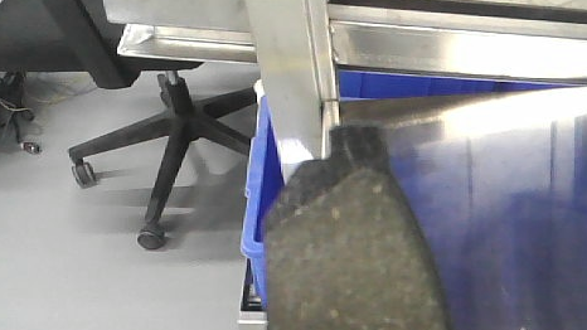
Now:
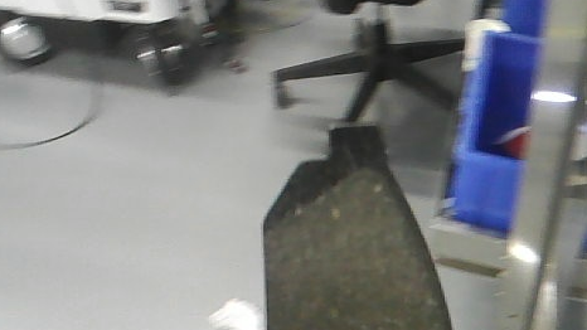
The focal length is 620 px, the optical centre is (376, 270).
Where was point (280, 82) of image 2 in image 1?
[80, 159]
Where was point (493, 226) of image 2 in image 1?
hidden
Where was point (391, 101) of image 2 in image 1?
[206, 159]
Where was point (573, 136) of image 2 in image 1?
hidden
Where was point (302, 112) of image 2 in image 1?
[110, 188]
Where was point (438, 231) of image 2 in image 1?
[248, 324]
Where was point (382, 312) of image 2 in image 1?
moved
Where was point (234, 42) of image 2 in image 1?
[24, 120]
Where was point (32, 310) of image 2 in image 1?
out of view
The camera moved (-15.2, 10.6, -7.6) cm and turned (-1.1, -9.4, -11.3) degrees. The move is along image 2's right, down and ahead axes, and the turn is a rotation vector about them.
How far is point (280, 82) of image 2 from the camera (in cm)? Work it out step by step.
Same point in image 1: (80, 159)
Lens distortion: small
Corrected for the turn = (80, 159) rotated by (1.1, 9.4, 11.3) degrees = (222, 110)
Disparity in x = 222 − 280 = -58 px
Pixels from centre = 222 − 376 = -154 px
Depth = (focal length × move right − pixels from centre × move ahead) ÷ disparity = (620 × (-15.2) − (-154) × (-7.6)) ÷ (-58) = (-9424 − 1170.4) ÷ (-58) = -10594.4 ÷ (-58) = 182.7 cm
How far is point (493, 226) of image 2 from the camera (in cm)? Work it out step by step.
Same point in image 1: hidden, so can't triangulate
Estimated depth ≈ 102.4 cm
